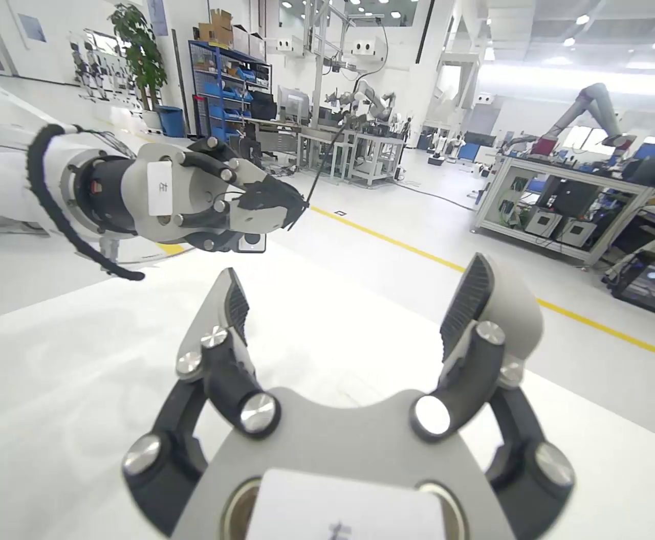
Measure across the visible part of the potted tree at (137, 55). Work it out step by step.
Actual span: about 55.4 cm
Endpoints: (125, 60), (157, 48)
Apparent span = sqrt((157 - 125)^2 + (60 - 48)^2) = 34 px
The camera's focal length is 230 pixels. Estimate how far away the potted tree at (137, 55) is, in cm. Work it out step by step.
Distance = focal length * actual span / apparent span = 230 * 55.4 / 34 = 374.8 cm
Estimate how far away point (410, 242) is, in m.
2.386
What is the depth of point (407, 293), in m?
1.647
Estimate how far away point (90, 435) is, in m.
0.228
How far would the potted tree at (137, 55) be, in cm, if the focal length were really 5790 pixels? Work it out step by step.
Distance = focal length * actual span / apparent span = 5790 * 55.4 / 34 = 9434.3 cm
